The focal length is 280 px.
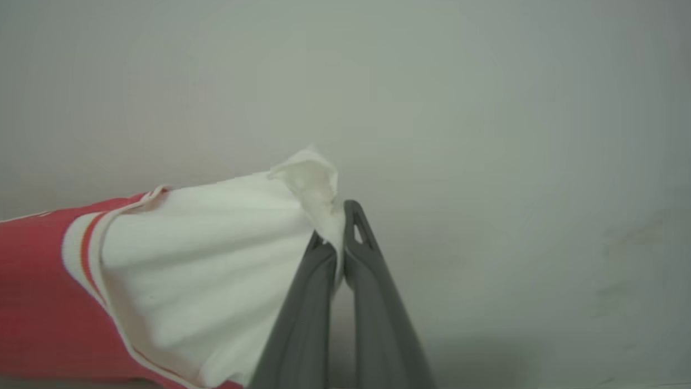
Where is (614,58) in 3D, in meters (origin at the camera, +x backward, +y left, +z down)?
(-0.195, -0.202, -0.102)

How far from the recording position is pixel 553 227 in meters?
0.276

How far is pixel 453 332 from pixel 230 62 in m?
0.405

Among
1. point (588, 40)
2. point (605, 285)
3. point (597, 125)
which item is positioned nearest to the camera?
point (588, 40)

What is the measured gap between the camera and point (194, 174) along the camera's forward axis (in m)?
0.242

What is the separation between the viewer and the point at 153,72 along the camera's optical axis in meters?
0.198

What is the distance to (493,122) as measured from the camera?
22.1 cm

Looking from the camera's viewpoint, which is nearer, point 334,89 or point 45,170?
point 334,89

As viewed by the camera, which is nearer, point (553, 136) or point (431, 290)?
point (553, 136)

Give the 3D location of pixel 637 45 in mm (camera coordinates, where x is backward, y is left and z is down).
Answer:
(-190, -217, -111)

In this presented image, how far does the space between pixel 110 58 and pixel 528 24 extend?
0.998 ft

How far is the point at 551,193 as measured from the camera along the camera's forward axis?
10.07 inches

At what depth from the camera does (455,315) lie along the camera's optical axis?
0.349 meters

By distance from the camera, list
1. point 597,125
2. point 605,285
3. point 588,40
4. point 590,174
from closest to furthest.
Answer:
point 588,40 < point 597,125 < point 590,174 < point 605,285

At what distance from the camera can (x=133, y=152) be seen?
0.231 metres

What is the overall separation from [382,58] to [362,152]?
2.90 inches

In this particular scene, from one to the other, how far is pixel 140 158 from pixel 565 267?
17.86 inches

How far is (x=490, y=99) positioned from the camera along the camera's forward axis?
212mm

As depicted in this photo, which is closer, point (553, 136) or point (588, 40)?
point (588, 40)

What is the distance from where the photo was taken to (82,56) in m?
0.190

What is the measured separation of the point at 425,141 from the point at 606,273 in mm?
290

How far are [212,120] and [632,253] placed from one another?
45.7 centimetres

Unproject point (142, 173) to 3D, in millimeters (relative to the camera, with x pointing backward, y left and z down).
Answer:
(-241, 186, -20)
